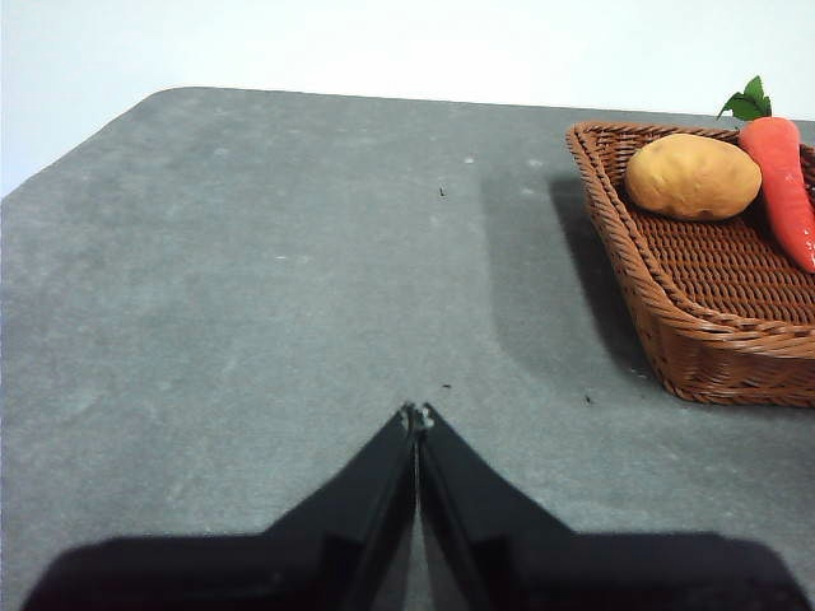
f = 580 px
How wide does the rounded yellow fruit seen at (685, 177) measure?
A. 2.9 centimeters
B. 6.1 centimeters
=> B
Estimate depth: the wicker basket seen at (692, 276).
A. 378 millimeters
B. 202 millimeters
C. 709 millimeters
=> A
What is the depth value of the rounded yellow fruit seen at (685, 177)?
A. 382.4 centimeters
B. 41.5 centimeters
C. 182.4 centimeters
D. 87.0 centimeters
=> B
